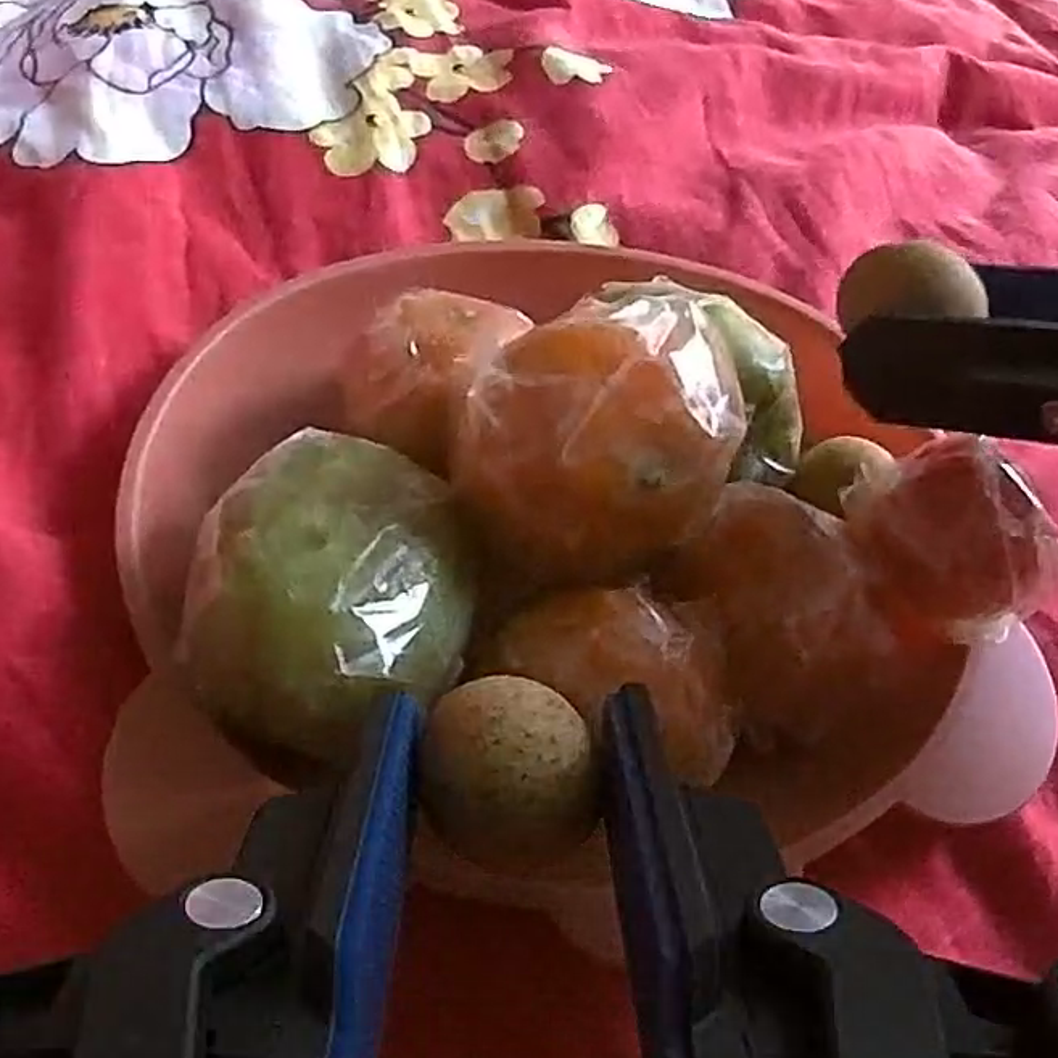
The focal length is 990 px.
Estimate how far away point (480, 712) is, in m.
0.115
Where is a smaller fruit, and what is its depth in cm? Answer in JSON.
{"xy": [841, 467], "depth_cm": 17.9}
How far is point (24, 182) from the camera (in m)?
0.204
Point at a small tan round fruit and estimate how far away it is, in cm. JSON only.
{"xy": [509, 751], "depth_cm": 11.1}
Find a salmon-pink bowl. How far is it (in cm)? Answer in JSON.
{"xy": [957, 751], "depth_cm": 14.9}
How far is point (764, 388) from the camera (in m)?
0.176
